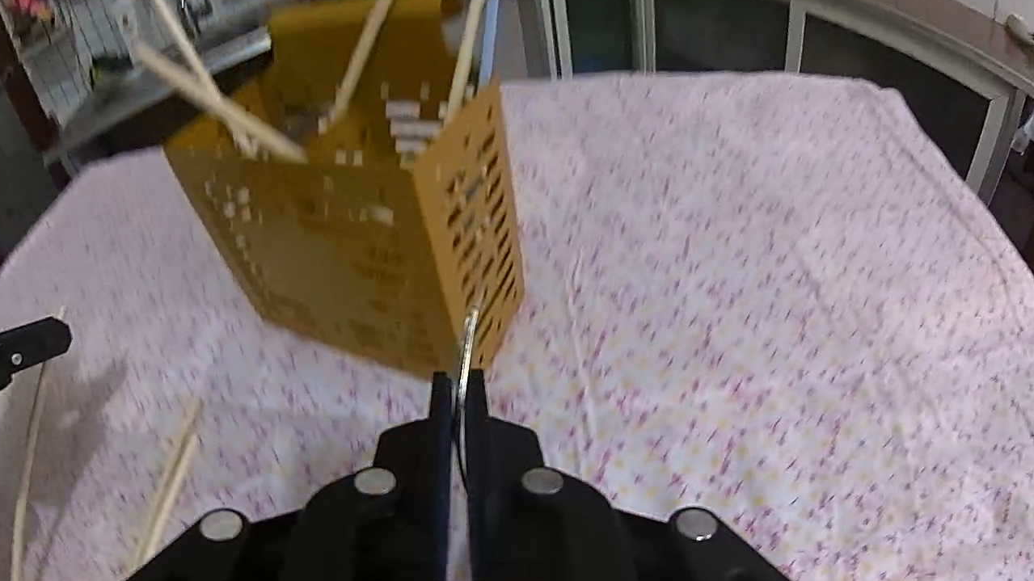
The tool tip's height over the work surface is 9.5 cm.
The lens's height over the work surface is 20.8 cm.
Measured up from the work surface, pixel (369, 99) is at 11.2 cm.
